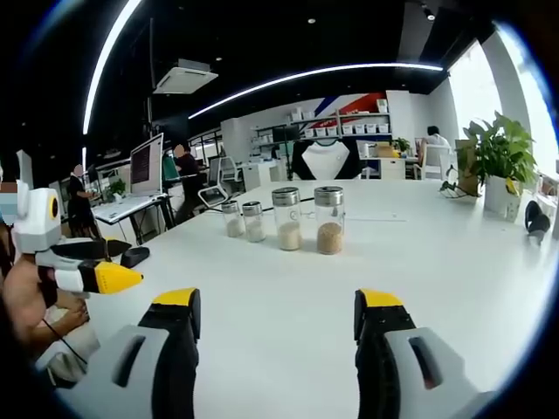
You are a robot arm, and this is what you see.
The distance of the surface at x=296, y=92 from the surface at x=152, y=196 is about five hundred forty-nine centimetres.
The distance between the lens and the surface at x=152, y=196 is sixty-one centimetres.
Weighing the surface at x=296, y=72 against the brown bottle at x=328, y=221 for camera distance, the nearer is the brown bottle at x=328, y=221.
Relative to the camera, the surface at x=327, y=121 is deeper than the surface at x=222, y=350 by four hundred fifty-three centimetres.
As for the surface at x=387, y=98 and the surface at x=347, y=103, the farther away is the surface at x=347, y=103.
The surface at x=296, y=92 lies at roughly four hundred seventy-two centimetres from the camera.
